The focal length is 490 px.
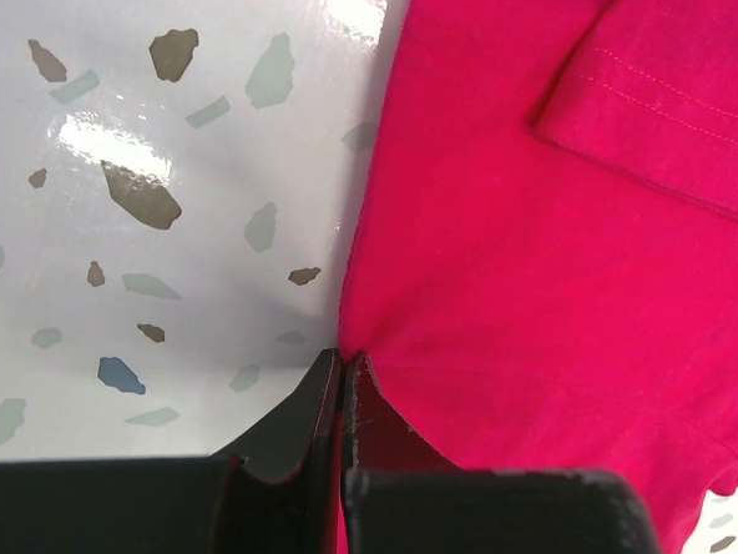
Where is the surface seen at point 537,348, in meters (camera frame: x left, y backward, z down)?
(-0.058, -0.166, 0.025)

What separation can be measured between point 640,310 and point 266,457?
0.15m

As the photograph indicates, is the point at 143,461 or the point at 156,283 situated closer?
the point at 143,461

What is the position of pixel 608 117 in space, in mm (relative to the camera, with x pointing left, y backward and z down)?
(-65, -130, -43)

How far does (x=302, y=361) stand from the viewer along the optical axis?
0.494 feet

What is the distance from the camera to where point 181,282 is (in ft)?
0.43

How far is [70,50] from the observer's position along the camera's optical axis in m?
0.10

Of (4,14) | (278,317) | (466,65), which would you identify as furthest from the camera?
(278,317)

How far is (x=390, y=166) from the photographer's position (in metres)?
0.13

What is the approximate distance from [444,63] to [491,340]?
3.42 inches

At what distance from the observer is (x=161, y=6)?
4.02 inches

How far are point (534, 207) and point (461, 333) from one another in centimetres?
4.5

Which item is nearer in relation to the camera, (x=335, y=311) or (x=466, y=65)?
(x=466, y=65)

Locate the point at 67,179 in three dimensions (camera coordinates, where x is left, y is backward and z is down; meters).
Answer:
(0.070, -0.113, -0.023)

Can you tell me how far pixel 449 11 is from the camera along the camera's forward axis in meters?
0.11

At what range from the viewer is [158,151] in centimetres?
11.5

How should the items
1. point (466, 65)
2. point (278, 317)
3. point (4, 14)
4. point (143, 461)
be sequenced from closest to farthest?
point (143, 461), point (4, 14), point (466, 65), point (278, 317)

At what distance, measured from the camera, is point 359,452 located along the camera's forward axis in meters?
0.07

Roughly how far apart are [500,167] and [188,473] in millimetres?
120

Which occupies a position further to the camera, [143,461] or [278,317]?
[278,317]

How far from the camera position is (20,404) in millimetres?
136

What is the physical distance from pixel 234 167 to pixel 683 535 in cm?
26.9

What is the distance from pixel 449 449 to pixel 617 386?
69 millimetres
